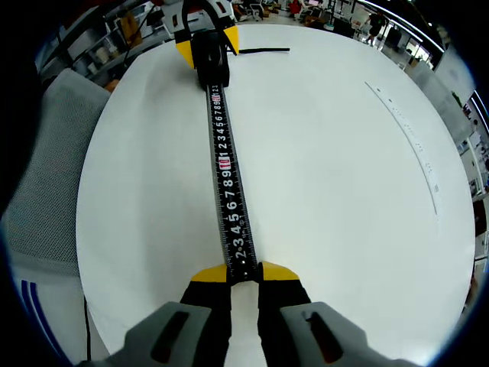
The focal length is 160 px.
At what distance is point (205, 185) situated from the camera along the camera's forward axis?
152 mm

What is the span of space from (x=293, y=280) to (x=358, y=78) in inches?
15.30

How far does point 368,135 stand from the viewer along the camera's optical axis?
0.553ft

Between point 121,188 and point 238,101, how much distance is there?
0.606 feet

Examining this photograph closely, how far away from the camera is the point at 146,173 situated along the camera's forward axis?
0.16 meters

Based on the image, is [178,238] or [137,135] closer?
[178,238]

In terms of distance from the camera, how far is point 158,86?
0.22 meters

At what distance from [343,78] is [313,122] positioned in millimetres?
178

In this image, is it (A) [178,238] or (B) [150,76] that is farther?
(B) [150,76]

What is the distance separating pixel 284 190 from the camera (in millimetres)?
147

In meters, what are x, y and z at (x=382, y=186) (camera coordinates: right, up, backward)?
(0.165, 0.002, -0.143)

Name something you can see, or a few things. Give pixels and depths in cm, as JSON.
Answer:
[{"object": "blade", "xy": [228, 183], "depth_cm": 13.5}]

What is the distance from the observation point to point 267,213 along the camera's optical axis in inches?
5.54

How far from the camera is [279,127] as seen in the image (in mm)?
172

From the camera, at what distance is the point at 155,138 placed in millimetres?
176

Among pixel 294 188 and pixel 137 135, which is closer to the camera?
pixel 294 188

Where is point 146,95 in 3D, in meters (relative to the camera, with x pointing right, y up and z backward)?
(-0.180, 0.170, -0.216)

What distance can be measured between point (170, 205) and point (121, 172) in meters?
0.10
